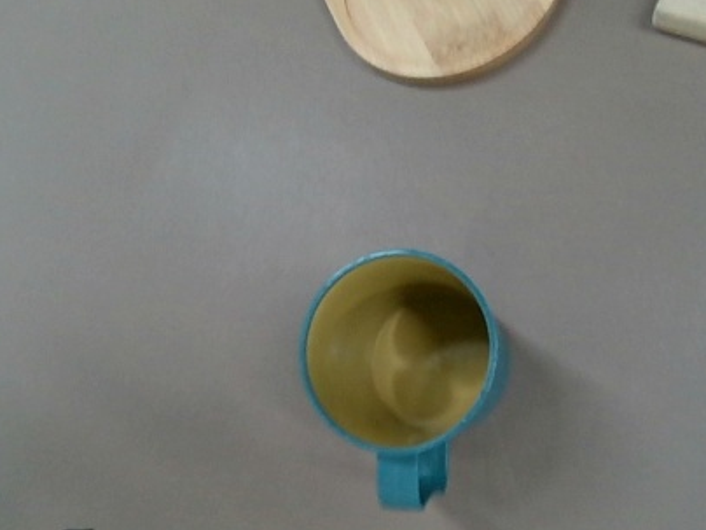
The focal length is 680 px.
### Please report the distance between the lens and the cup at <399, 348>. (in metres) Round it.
0.36

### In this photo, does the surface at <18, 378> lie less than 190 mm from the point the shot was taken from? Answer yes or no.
no

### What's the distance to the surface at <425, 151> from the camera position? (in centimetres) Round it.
39

